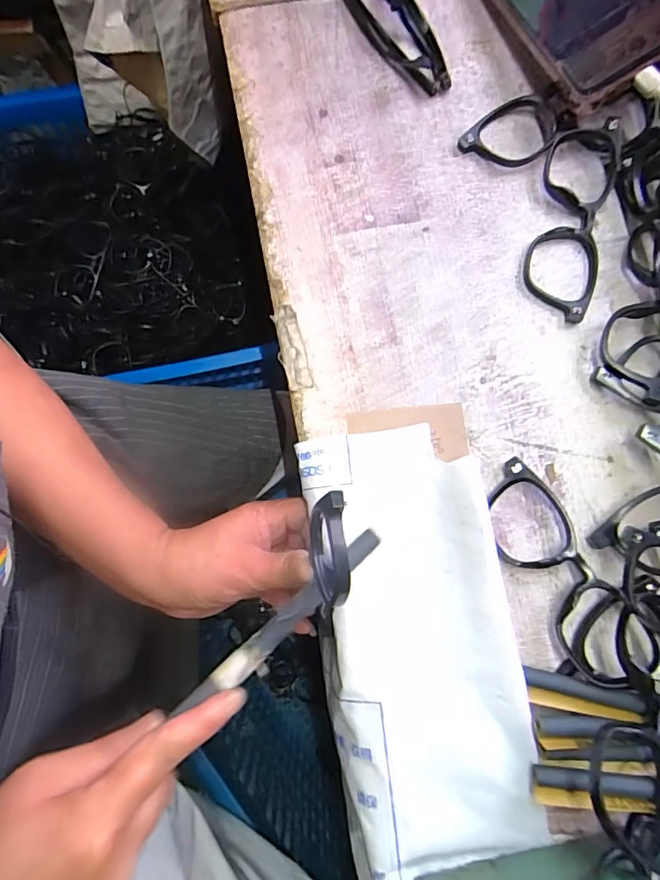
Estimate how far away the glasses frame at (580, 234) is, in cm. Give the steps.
Endpoints: (611, 118), (569, 324)
Actual span ~ 13.9 cm
Apparent span = sqrt((611 - 569)**2 + (324 - 118)**2) = 210 px
Focal length ~ 500 px
Distance from the camera = focal length * actual span / apparent span = 500 * 13.9 / 210 = 33.1 cm
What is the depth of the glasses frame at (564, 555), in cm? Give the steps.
Endpoints: (495, 486), (628, 686)
Actual span ~ 13.8 cm
Apparent span = sqrt((628 - 495)**2 + (686 - 486)**2) = 240 px
Distance from the camera = focal length * actual span / apparent span = 500 * 13.8 / 240 = 28.8 cm
